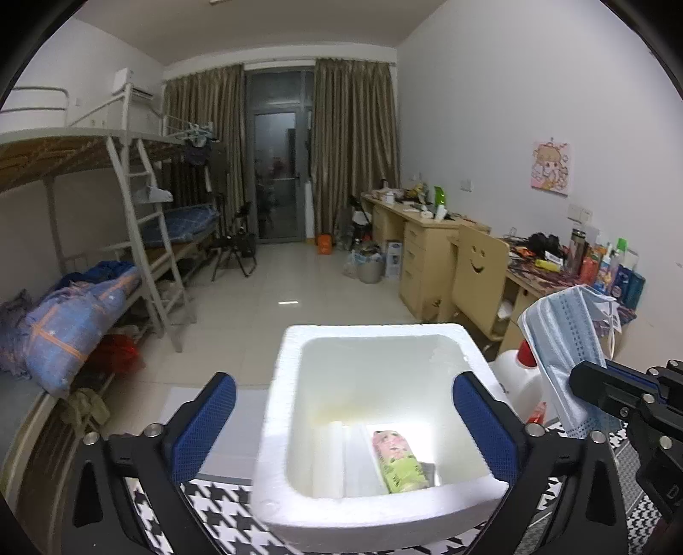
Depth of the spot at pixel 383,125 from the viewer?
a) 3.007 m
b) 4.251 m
a) 3.007 m

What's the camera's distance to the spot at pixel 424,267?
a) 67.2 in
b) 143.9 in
a) 67.2 in

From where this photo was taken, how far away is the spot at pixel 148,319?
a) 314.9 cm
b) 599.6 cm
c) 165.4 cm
c) 165.4 cm

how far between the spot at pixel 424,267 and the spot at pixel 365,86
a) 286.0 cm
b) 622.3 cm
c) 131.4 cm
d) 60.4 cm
a) 286.0 cm

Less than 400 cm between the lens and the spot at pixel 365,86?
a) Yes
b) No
a) Yes

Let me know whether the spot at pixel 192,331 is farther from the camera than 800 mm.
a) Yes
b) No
a) Yes

